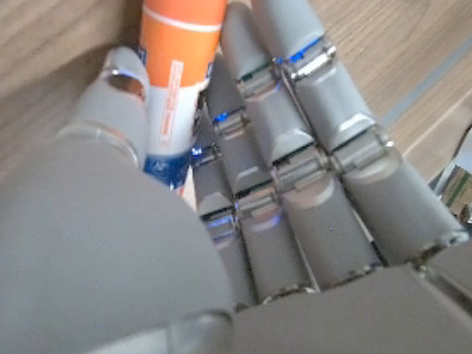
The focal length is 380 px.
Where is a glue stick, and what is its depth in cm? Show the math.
Position in the image: (183, 34)
Edge pixels: (141, 44), (212, 60)
Size in the image = sqrt((212 - 141)**2 + (60 - 44)**2) = 73 px
Actual size ~ 2.3 cm
Depth = focal length * actual size / size in the image = 380 * 2.3 / 73 = 12.0 cm
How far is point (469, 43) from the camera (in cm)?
36.1
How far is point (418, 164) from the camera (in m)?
0.48
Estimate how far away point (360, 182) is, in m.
0.10
